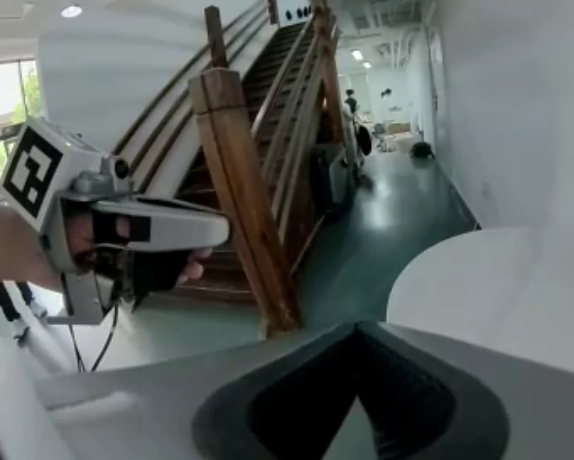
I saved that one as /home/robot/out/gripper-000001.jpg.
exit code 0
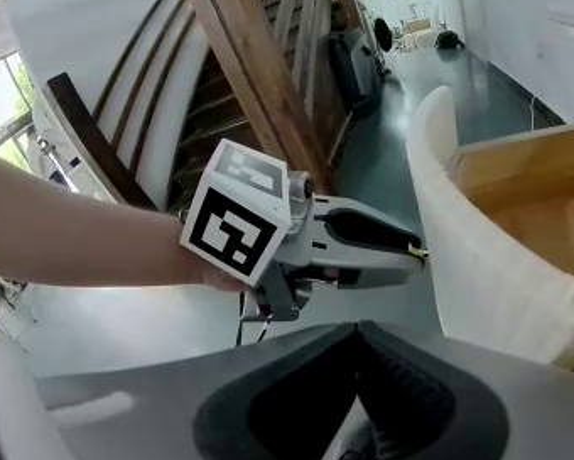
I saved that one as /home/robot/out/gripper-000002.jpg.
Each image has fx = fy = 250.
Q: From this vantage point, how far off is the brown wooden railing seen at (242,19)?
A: 2.1 ft
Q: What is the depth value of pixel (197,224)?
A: 0.6 ft
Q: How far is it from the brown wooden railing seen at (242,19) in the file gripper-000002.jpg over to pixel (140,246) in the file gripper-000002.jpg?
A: 2.6 ft
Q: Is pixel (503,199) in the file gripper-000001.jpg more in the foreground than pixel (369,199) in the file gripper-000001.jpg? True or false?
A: true
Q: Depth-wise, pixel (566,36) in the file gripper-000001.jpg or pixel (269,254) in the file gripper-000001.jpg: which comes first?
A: pixel (566,36) in the file gripper-000001.jpg
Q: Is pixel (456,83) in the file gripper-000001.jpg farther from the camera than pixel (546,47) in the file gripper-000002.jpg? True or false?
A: true
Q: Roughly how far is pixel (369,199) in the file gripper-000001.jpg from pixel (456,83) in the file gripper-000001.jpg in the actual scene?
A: 5.1 ft
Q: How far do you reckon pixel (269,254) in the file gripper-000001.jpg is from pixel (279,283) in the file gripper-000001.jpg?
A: 0.6 ft
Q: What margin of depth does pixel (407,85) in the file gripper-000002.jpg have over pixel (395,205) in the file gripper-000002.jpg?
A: 3.4 ft
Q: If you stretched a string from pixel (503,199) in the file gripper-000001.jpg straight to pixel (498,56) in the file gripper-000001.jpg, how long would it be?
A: 2.6 ft
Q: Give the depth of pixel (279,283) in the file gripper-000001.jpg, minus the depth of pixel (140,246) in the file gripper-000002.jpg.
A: 3.6 ft
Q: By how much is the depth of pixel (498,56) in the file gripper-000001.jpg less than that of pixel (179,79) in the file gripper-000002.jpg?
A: 4.1 ft
